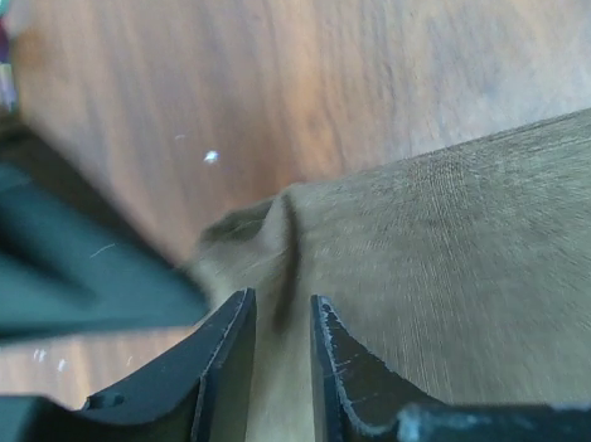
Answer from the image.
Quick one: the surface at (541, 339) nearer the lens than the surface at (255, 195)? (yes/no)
Yes.
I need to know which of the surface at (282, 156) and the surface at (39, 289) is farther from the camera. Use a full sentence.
Of the pair the surface at (282, 156) and the surface at (39, 289), the one farther out is the surface at (282, 156).
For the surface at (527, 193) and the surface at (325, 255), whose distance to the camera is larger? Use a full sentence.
As for the surface at (527, 193) and the surface at (325, 255), the farther away is the surface at (325, 255).
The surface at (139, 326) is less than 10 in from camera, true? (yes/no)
Yes.
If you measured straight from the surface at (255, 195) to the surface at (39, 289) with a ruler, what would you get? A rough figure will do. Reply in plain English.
Straight-line distance, the surface at (255, 195) to the surface at (39, 289): 3 in.
